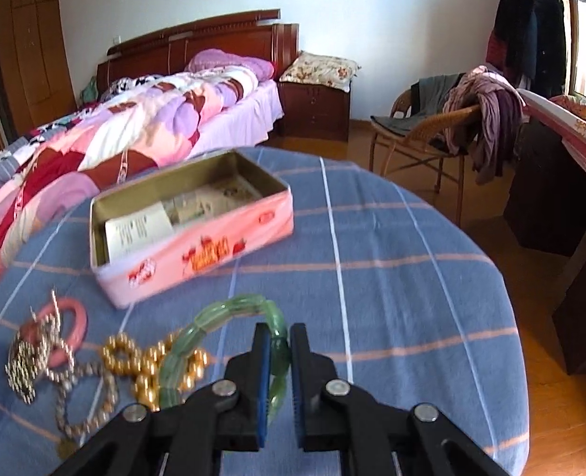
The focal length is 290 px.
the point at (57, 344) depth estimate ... 0.6 ft
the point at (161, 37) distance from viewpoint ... 6.6 ft
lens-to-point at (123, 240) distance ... 1.0 ft
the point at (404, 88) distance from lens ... 6.9 ft
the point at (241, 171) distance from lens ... 1.2 ft
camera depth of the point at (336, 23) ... 6.1 ft
